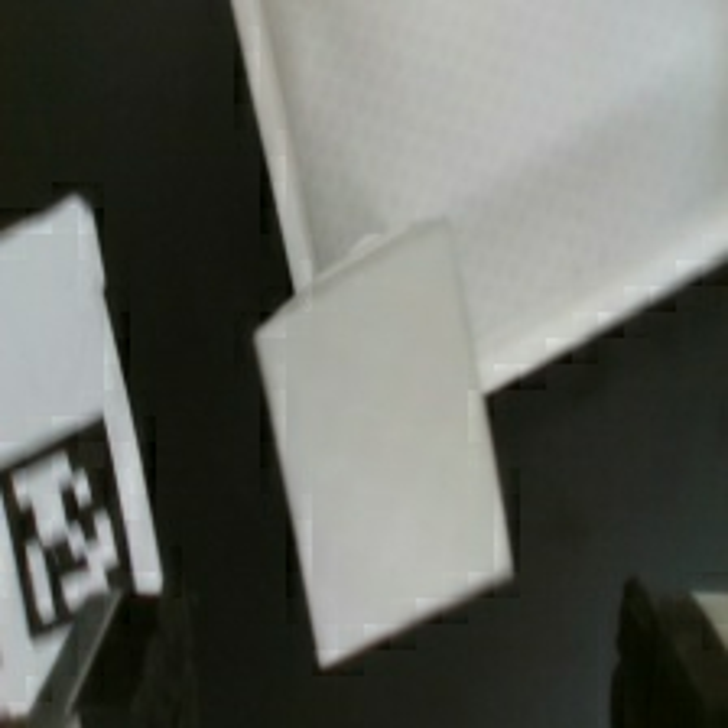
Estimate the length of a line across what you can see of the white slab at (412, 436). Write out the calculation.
True size ≈ 3.1 cm
Edge pixels: (281, 462), (485, 422)
Apparent size = √((485 − 281)² + (462 − 422)²) = 208 px
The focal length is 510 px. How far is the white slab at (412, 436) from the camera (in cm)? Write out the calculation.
Distance from the camera = focal length × true size / apparent size = 510 × 3.1 / 208 = 7.6 cm
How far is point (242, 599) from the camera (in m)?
0.22
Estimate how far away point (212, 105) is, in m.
0.20
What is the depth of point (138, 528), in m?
0.21
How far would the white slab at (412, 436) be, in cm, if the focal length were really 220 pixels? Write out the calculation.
Distance from the camera = focal length × true size / apparent size = 220 × 3.1 / 208 = 3.3 cm
